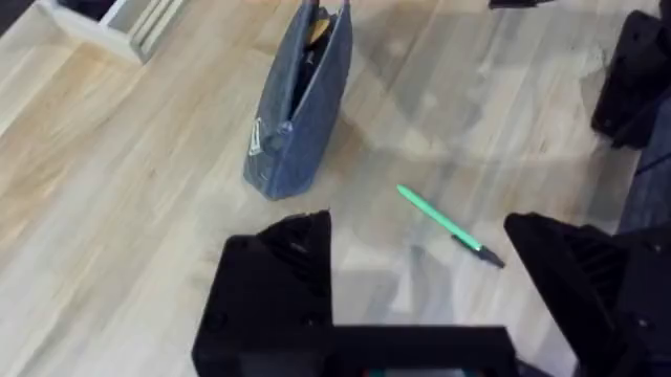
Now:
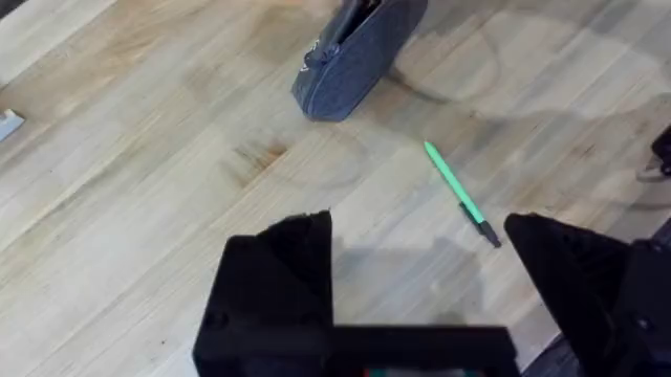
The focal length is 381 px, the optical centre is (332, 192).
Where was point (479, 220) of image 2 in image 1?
[476, 246]
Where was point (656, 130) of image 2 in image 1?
[587, 110]
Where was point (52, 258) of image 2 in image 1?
out of view
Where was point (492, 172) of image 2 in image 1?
[468, 194]
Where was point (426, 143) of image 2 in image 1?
[398, 187]
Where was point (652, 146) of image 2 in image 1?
[590, 125]
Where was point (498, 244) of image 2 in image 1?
[502, 264]
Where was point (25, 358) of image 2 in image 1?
out of view
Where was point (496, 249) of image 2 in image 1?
[501, 270]
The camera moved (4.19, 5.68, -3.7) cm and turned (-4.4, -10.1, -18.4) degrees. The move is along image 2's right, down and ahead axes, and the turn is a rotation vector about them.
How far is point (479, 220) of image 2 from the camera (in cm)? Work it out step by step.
Same point in image 1: (476, 246)
Lens distortion: small
Corrected for the turn = (476, 246) rotated by (4.4, 10.1, 18.4) degrees = (533, 277)
Shift in y = 277 − 220 = 57 px
Pixels from centre = 277 − 192 = 85 px
Depth = (focal length × move down − pixels from centre × move ahead) ÷ shift = (381 × 5.68 − 85 × (-3.7)) ÷ 57 = (2164.08 − (-314.5)) ÷ 57 = 2478.58 ÷ 57 = 43.5 cm
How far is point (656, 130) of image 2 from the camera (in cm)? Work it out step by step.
Same point in image 1: (587, 110)
Lens distortion: small
Corrected for the turn = (587, 110) rotated by (4.4, 10.1, 18.4) degrees = (723, 176)
Shift in x = 723 − 656 = 67 px
Pixels from centre = 723 − 332 = 391 px
Depth = (focal length × move right − pixels from centre × move ahead) ÷ shift = (381 × 4.19 − 391 × (-3.7)) ÷ 67 = (1596.39 − (-1446.7)) ÷ 67 = 3043.09 ÷ 67 = 45.4 cm
